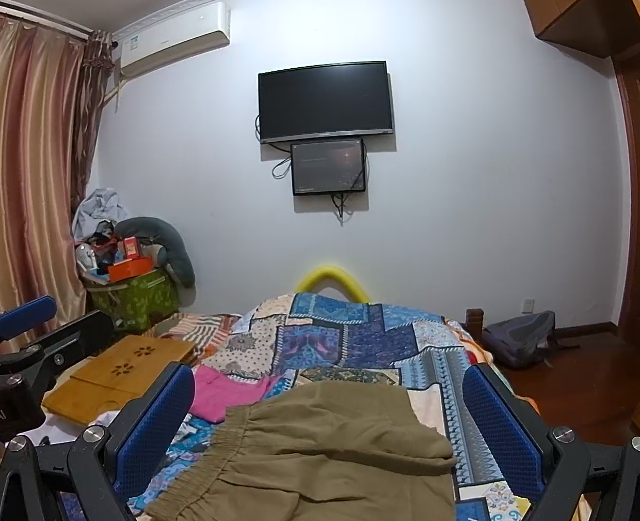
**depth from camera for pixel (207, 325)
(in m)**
1.241 m.

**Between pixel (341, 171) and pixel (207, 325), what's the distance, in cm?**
100.8 cm.

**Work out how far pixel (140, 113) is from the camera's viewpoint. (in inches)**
70.7 in.

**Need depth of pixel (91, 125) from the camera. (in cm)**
171.7 cm.

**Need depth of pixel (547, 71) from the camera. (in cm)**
137.3 cm.

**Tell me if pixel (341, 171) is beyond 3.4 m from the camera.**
No.

